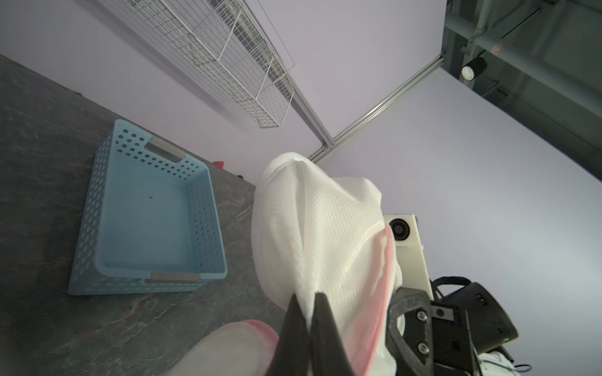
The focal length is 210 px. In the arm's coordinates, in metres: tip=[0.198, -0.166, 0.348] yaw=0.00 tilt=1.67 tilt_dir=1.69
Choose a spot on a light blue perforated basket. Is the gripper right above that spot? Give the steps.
Light blue perforated basket: at (149, 240)
Where the gripper would land: (303, 305)
Offset right in the image ≈ -0.075 m
Offset up in the image ≈ 0.279 m
Image right, in the arm's axes = (cos(yaw), sin(yaw)) = (cos(0.00), sin(0.00)) = (1.000, 0.000)
Image up, in the arm's axes = (-sin(yaw), cos(yaw)) = (0.000, 1.000)
Move = offset right * image right + offset up * image up = -0.075 * (1.000, 0.000) + 0.279 * (0.000, 1.000) = (-0.075, 0.279) m
New position = tip + move = (0.198, -0.166) + (-0.075, 0.279) = (0.123, 0.113) m
Distance to move = sqrt((-0.075)^2 + 0.279^2) = 0.289 m
Lined up (within 0.02 m)? 0.289 >= 0.02, so no
